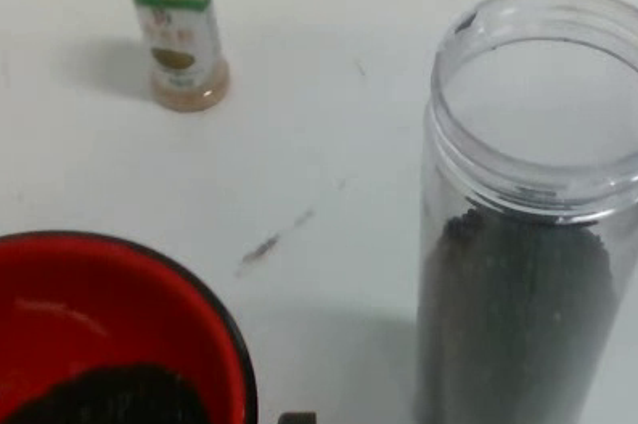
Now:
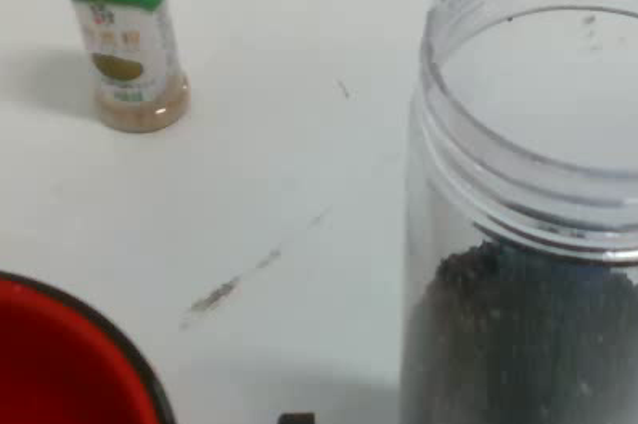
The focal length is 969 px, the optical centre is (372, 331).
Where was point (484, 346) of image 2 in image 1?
[480, 283]
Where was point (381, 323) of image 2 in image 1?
[400, 268]
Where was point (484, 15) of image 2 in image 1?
[474, 50]
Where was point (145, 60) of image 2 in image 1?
[196, 52]
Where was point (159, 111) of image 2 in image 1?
[207, 93]
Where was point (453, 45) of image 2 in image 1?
[453, 69]
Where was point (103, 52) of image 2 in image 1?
[161, 46]
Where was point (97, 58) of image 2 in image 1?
[155, 51]
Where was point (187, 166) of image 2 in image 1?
[232, 139]
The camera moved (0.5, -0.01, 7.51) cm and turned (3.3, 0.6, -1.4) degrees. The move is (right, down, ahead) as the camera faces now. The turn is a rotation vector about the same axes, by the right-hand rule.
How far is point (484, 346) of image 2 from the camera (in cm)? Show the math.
In image 1: (480, 283)
Lens distortion: small
With the camera's turn undone = (480, 283) rotated by (-3.3, -0.6, 1.4) degrees = (470, 341)
Disparity in x = 470 - 484 = -14 px
Pixels from centre = 470 - 372 = 98 px
Depth = (focal length × move right - pixels from centre × move ahead) / disparity = (969 × 0.5 - 98 × 7.51) / (-14) = (484.5 - 735.98) / (-14) = -251.48 / (-14) = 18.0 cm
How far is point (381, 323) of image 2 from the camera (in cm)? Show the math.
In image 1: (400, 268)
Lens distortion: small
With the camera's turn undone = (400, 268) rotated by (-3.3, -0.6, 1.4) degrees = (391, 324)
Disparity in x = 391 - 381 = 10 px
Pixels from centre = 391 - 372 = 19 px
Depth = (focal length × move right - pixels from centre × move ahead) / disparity = (969 × 0.5 - 19 × 7.51) / 10 = (484.5 - 142.69) / 10 = 341.81 / 10 = 34.2 cm
